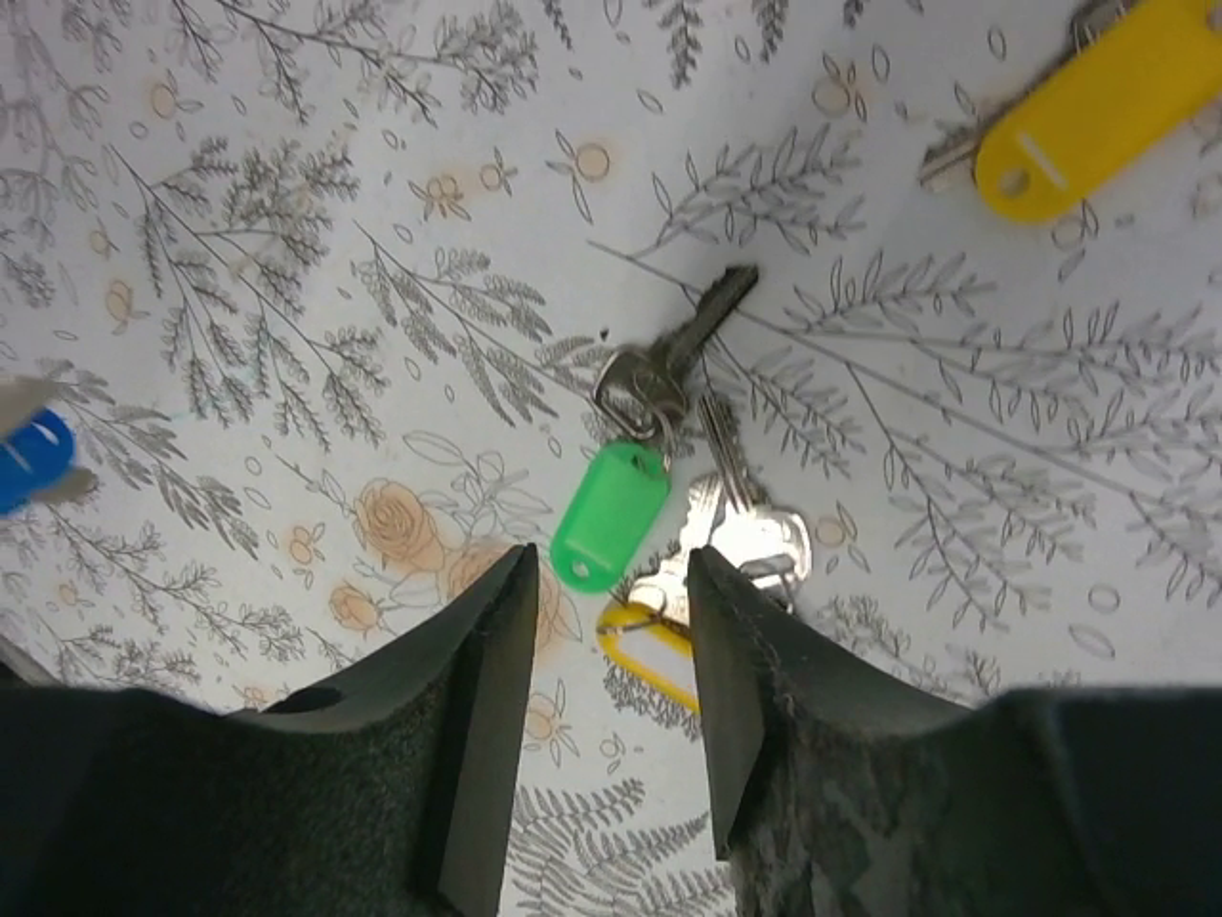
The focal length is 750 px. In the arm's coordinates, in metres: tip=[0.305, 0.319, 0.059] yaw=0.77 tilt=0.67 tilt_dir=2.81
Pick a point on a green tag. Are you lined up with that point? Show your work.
Green tag: at (621, 495)
Where the gripper would land if it went straight down: (684, 484)
Error right in the picture ≈ -0.016 m
Error up in the picture ≈ -0.004 m
Picture right, in the arm's axes = (cos(yaw), sin(yaw)) = (cos(0.77), sin(0.77)) = (0.718, 0.696)
Picture up, in the arm's axes = (-sin(yaw), cos(yaw)) = (-0.696, 0.718)
Move = error right * picture right + error up * picture up = -0.016 * (0.718, 0.696) + (-0.004) * (-0.696, 0.718) = (-0.009, -0.014) m
Goal = tip + move = (0.305, 0.319) + (-0.009, -0.014) = (0.296, 0.305) m
Length of the move = sqrt((-0.009)^2 + (-0.014)^2) = 0.017 m
Lined up (within 0.02 m)? 0.017 < 0.02, so yes
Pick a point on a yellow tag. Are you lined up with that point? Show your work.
Yellow tag: at (655, 654)
Where the gripper would land if it went straight down: (684, 484)
Error right in the picture ≈ -0.006 m
Error up in the picture ≈ -0.048 m
Picture right, in the arm's axes = (cos(yaw), sin(yaw)) = (cos(0.77), sin(0.77)) = (0.718, 0.696)
Picture up, in the arm's axes = (-sin(yaw), cos(yaw)) = (-0.696, 0.718)
Move = error right * picture right + error up * picture up = -0.006 * (0.718, 0.696) + (-0.048) * (-0.696, 0.718) = (0.029, -0.039) m
Goal = tip + move = (0.305, 0.319) + (0.029, -0.039) = (0.334, 0.280) m
Length of the move = sqrt(0.029^2 + (-0.039)^2) = 0.049 m
Lined up (within 0.02 m)? 0.049 >= 0.02, so no
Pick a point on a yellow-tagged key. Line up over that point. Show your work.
Yellow-tagged key: at (1152, 71)
Where the gripper would land if it went straight down: (684, 484)
Error right in the picture ≈ 0.088 m
Error up in the picture ≈ 0.090 m
Picture right, in the arm's axes = (cos(yaw), sin(yaw)) = (cos(0.77), sin(0.77)) = (0.718, 0.696)
Picture up, in the arm's axes = (-sin(yaw), cos(yaw)) = (-0.696, 0.718)
Move = error right * picture right + error up * picture up = 0.088 * (0.718, 0.696) + 0.090 * (-0.696, 0.718) = (0.001, 0.126) m
Goal = tip + move = (0.305, 0.319) + (0.001, 0.126) = (0.306, 0.445) m
Length of the move = sqrt(0.001^2 + 0.126^2) = 0.126 m
Lined up before moving (within 0.02 m)? 0.126 >= 0.02, so no
